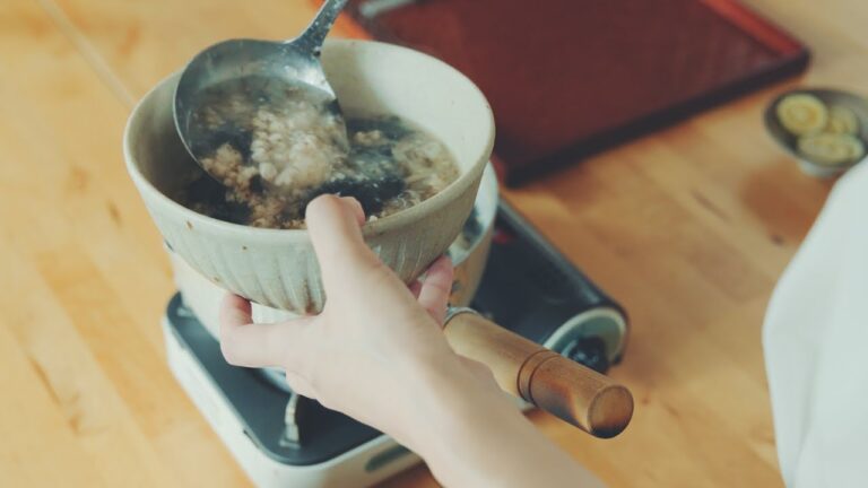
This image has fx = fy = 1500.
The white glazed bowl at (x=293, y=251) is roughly 6 inches across.
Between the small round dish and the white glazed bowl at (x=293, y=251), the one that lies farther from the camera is the small round dish.
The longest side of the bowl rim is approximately 6 inches.
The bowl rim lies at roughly 25 inches from the camera.
